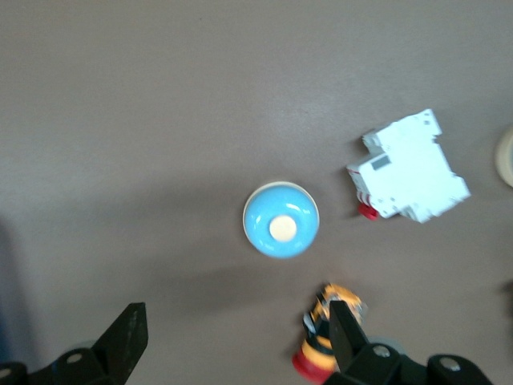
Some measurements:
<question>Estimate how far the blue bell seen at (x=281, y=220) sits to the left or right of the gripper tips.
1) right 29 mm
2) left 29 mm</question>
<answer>1) right 29 mm</answer>
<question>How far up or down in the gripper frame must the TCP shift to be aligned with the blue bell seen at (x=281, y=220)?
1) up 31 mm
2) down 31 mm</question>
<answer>1) up 31 mm</answer>
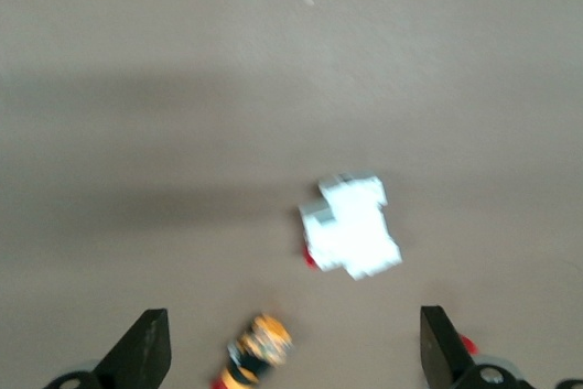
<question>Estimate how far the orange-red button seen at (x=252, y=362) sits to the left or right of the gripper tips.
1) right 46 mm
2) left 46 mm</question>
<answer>2) left 46 mm</answer>
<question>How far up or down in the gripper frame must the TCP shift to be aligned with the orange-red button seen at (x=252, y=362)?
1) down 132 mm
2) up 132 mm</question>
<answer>1) down 132 mm</answer>
